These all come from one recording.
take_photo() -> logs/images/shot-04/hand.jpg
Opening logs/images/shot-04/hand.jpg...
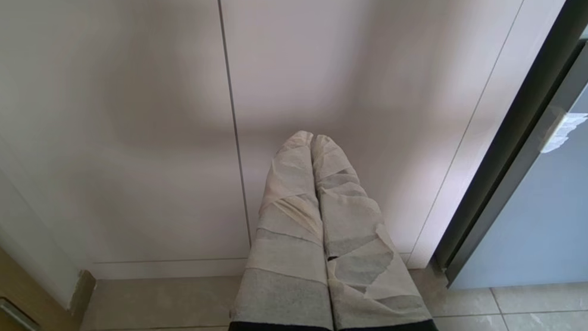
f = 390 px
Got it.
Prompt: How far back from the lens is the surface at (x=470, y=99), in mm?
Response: 742

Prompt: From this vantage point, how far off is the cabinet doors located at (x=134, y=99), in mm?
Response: 674

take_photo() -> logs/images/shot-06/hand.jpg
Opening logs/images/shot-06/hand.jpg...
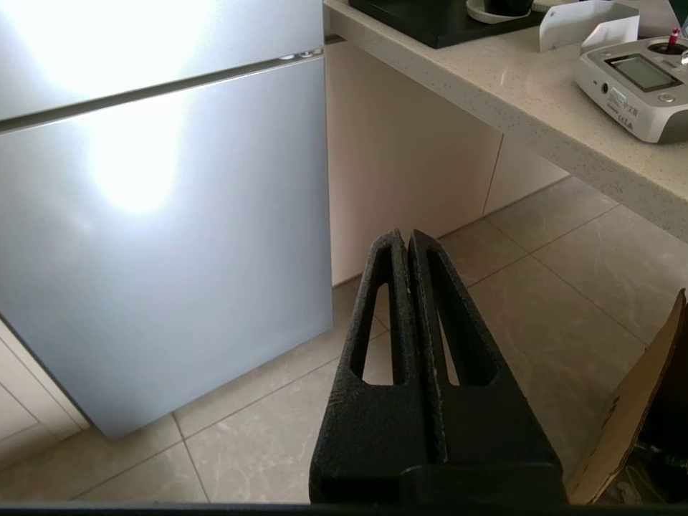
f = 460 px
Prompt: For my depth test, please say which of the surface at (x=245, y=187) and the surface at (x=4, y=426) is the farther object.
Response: surface at (x=4, y=426)

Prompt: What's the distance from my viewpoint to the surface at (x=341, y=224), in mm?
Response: 1195

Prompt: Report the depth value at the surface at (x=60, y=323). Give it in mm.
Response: 823

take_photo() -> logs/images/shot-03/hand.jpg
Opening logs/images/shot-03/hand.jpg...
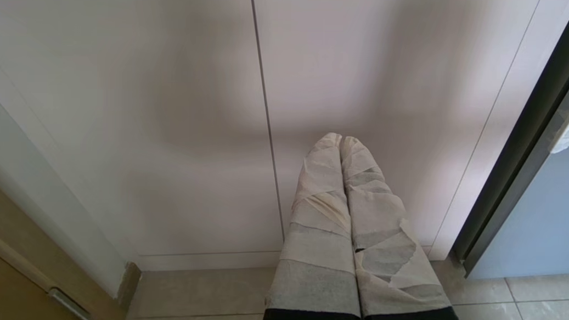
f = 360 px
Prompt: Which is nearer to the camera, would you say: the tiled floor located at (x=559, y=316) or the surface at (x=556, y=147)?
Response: surface at (x=556, y=147)

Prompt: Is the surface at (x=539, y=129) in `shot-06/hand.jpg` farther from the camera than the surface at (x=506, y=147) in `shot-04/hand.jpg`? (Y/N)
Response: N

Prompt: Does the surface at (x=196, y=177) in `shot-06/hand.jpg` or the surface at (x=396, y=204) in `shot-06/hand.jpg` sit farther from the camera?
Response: surface at (x=396, y=204) in `shot-06/hand.jpg`

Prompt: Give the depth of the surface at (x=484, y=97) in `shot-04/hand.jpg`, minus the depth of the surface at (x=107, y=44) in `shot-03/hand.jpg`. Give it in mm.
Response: 130

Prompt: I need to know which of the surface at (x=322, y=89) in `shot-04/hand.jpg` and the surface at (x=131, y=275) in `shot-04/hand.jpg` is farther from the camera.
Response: surface at (x=131, y=275) in `shot-04/hand.jpg`

